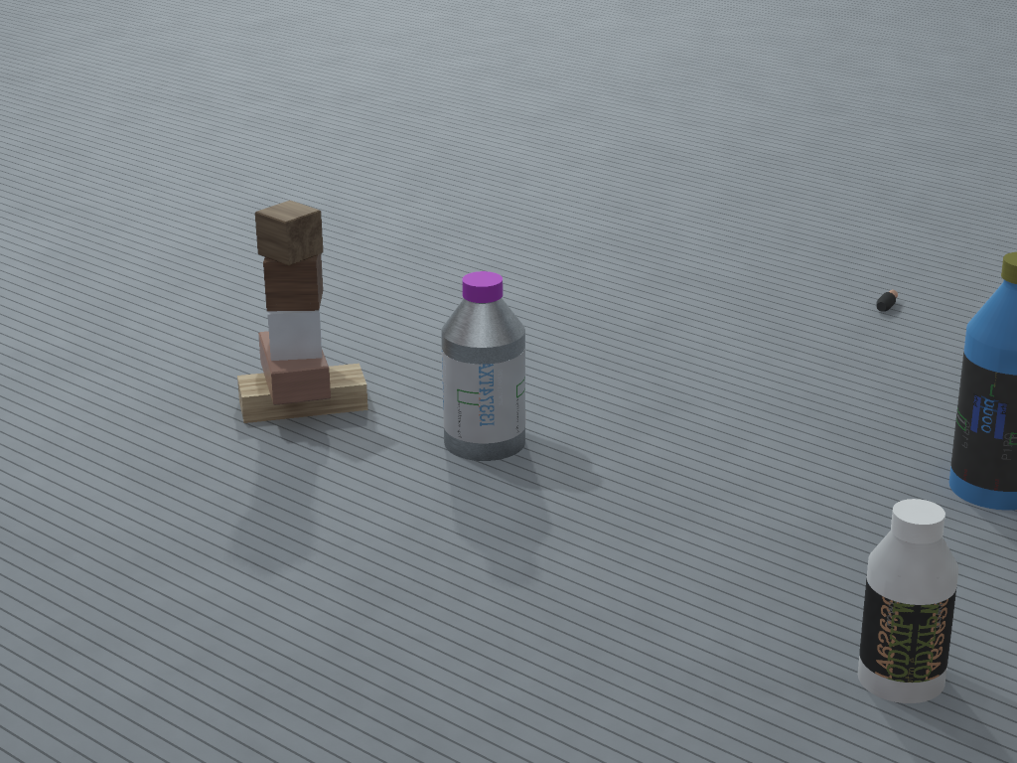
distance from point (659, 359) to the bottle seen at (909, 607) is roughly 0.51 m
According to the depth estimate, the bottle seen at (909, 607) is 1.02 m from the camera.
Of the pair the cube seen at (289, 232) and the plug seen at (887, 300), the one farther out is the plug.
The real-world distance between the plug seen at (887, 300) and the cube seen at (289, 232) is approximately 0.56 m.
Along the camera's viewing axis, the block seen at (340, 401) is 1.40 m out.
